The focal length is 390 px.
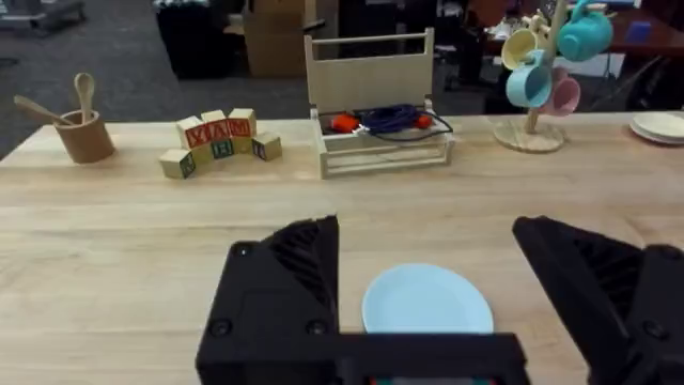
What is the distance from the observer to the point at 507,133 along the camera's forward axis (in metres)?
0.60

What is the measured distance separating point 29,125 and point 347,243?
2.73 metres

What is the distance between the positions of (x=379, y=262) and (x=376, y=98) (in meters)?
0.28

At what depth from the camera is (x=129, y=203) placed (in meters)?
0.50

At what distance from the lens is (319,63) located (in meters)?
0.55

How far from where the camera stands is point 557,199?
48.3 cm

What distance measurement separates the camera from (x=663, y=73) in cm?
192.7

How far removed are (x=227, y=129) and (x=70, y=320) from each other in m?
0.31

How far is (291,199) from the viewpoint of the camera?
49.5 centimetres

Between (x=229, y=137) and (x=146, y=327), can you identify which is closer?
(x=146, y=327)

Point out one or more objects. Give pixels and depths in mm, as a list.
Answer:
- blue plate (429,302): 362 mm

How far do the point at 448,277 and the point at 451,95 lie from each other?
2.24 meters

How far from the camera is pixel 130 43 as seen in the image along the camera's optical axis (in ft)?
12.38

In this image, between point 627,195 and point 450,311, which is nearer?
point 450,311

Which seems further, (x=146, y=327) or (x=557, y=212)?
(x=557, y=212)

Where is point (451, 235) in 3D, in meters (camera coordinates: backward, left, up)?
(-0.438, -0.127, -0.044)

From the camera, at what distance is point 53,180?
543 millimetres

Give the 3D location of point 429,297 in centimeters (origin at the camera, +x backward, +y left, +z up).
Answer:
(-36.6, -8.5, -9.5)
